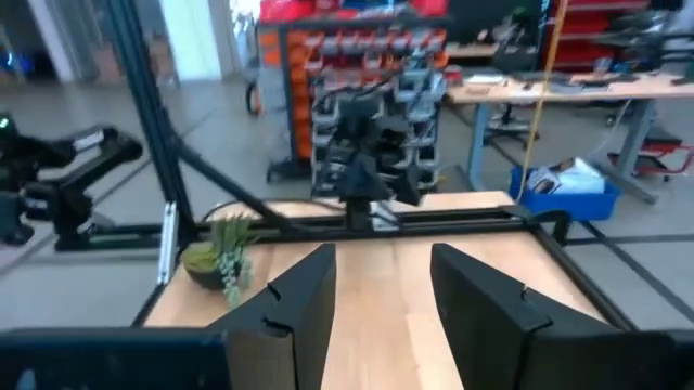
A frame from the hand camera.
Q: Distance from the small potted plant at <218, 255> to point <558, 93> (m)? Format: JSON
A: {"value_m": 2.20}
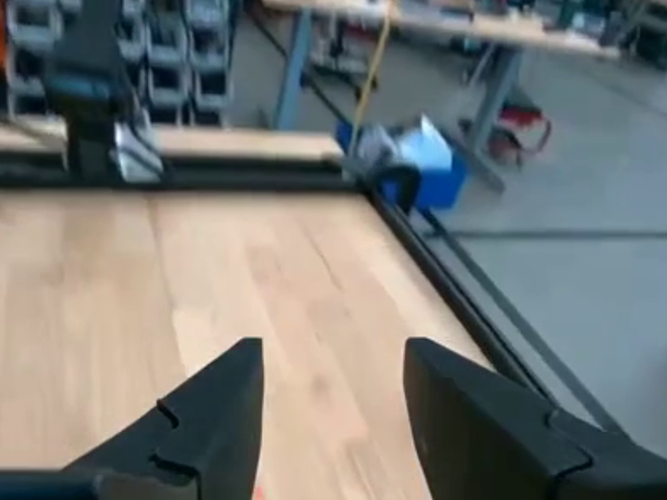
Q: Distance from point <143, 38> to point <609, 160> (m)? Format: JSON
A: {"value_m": 2.96}
